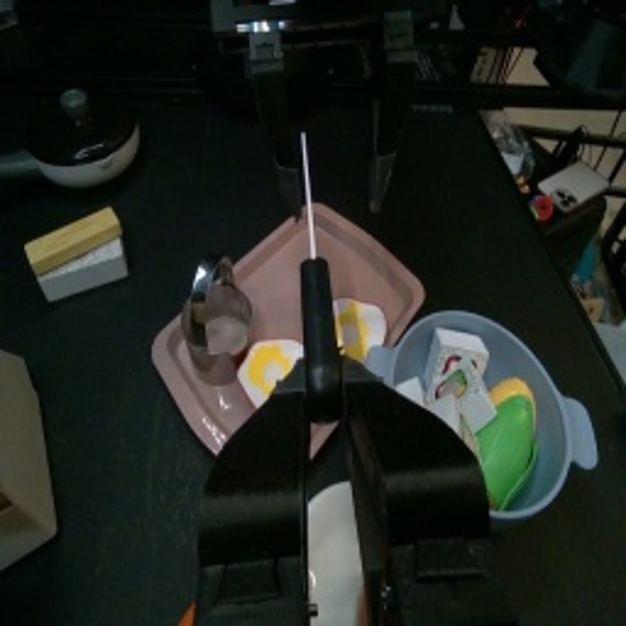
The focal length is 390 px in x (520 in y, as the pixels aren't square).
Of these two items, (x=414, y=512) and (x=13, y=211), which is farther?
(x=13, y=211)

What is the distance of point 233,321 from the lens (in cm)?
28.3

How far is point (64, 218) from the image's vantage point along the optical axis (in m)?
0.378

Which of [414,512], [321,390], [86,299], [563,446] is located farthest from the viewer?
[86,299]

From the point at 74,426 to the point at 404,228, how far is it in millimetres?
324

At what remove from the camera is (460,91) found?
1.723 feet

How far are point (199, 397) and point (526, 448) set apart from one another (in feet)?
0.747

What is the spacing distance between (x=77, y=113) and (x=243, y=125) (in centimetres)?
17.7

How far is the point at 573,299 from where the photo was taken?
1.208 ft

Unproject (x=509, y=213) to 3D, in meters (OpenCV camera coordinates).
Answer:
(0.218, -0.086, 0.425)

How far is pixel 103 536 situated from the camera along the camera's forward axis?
0.245 m

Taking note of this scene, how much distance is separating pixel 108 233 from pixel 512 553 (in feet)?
1.191

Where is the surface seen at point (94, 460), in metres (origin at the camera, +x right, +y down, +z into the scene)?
(-0.155, 0.076, 0.267)

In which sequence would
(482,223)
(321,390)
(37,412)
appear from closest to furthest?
(321,390), (37,412), (482,223)

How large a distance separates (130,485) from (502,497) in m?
0.244

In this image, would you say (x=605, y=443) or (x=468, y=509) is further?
(x=605, y=443)

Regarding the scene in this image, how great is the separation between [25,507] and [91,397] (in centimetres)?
8.1

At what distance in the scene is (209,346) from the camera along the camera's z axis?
278 mm

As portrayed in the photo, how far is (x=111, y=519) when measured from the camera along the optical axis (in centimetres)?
25.0

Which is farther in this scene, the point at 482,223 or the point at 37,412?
the point at 482,223

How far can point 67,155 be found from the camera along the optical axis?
1.223ft

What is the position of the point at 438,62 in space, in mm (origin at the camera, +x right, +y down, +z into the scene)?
(189, -290, 579)

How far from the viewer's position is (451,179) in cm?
44.9
